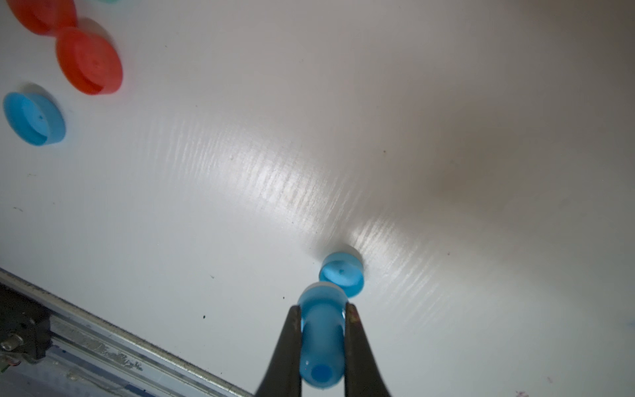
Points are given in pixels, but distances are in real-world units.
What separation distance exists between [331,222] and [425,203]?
50mm

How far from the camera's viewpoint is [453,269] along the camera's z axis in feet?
0.416

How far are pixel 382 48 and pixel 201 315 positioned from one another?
7.64 inches

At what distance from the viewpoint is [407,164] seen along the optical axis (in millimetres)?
110

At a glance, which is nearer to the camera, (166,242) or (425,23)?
(425,23)

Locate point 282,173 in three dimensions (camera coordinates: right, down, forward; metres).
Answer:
(-0.021, -0.011, 0.118)

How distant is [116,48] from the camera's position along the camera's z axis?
106mm

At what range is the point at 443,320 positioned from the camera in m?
0.140

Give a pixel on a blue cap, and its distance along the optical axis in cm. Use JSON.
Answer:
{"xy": [342, 273], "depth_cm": 12.8}

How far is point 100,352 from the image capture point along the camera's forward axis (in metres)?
0.194

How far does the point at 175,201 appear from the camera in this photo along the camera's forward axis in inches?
5.17

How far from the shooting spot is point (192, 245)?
5.56 inches

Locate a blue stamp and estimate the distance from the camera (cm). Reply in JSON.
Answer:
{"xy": [321, 339], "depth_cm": 7.5}

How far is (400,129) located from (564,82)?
6.7 centimetres

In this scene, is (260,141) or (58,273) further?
(58,273)

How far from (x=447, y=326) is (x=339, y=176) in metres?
0.115

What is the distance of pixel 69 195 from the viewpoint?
13.8 cm

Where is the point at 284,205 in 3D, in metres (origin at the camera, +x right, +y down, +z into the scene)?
(-0.021, 0.006, 0.124)

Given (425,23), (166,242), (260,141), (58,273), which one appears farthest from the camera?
(58,273)
